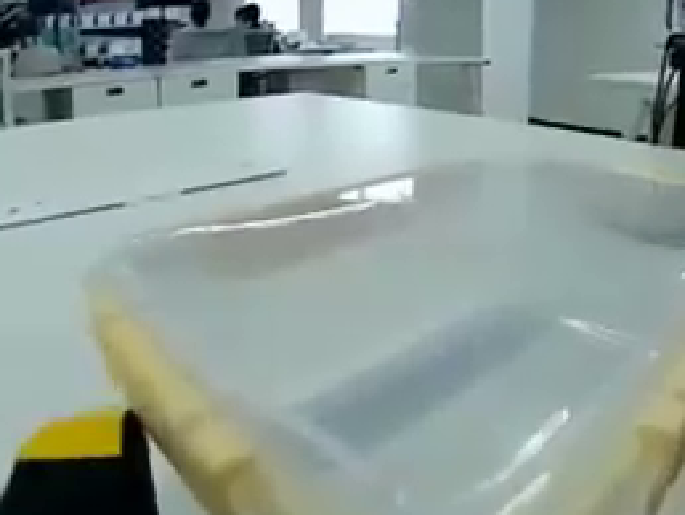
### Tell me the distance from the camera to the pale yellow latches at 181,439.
8.1cm

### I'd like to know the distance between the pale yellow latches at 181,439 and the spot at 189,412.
0.4cm

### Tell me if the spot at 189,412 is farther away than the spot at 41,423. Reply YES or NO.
NO

